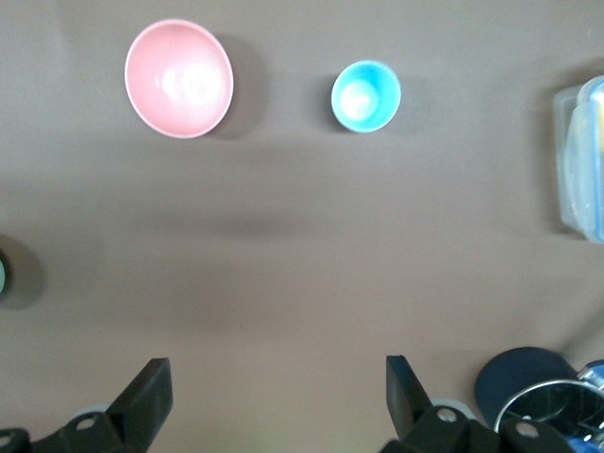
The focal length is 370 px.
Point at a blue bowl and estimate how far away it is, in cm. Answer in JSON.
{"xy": [365, 93], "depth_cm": 48.3}
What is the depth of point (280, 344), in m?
0.602
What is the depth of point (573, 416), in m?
0.516
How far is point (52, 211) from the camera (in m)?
0.562
